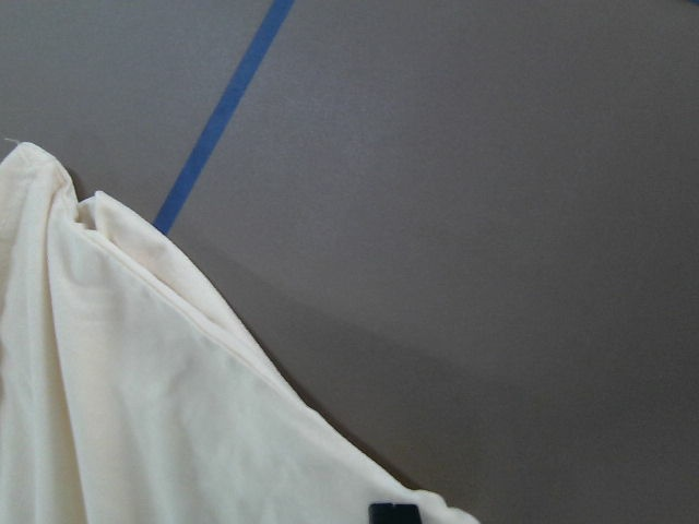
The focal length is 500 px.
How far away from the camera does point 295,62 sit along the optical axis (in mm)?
231

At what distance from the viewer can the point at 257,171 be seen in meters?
0.229

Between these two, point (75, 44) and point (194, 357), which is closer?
point (194, 357)

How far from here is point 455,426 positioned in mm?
190

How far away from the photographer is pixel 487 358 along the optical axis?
190 millimetres

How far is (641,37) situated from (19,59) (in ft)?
1.028

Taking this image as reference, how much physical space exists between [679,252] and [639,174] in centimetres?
3.1

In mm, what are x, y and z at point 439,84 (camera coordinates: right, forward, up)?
(37, 209, 73)

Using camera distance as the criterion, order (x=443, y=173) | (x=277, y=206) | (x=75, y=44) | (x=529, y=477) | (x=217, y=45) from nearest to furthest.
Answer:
(x=529, y=477) < (x=443, y=173) < (x=277, y=206) < (x=217, y=45) < (x=75, y=44)

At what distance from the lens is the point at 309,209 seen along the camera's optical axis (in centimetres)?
21.9

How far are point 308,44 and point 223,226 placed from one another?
9.2 cm

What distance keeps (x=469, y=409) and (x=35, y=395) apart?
189 mm

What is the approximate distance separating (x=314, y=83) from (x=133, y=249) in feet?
0.370

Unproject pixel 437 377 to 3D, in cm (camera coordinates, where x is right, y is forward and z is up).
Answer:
(3.3, 19.4, -4.5)

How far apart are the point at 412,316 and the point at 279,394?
6.0 cm

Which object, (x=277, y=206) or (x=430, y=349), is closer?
(x=430, y=349)

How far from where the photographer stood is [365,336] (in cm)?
20.5

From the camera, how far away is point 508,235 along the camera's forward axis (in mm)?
193

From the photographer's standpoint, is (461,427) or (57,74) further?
(57,74)

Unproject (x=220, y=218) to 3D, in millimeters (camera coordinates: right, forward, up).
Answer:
(-60, 233, 19)

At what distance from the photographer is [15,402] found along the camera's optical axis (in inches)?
9.53

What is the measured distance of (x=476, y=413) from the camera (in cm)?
18.8

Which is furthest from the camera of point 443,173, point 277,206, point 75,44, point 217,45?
point 75,44
